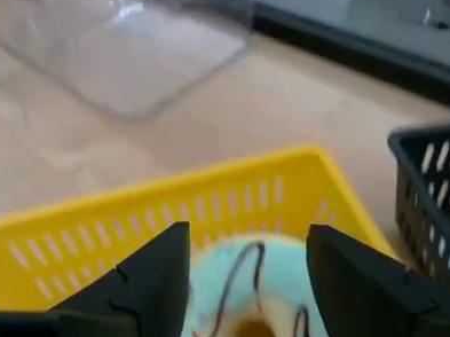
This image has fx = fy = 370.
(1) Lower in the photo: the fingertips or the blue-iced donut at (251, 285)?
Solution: the blue-iced donut at (251, 285)
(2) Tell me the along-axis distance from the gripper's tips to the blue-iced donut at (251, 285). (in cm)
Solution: ~1.5 cm
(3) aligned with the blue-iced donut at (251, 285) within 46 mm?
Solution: yep
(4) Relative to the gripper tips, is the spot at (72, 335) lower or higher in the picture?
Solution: lower
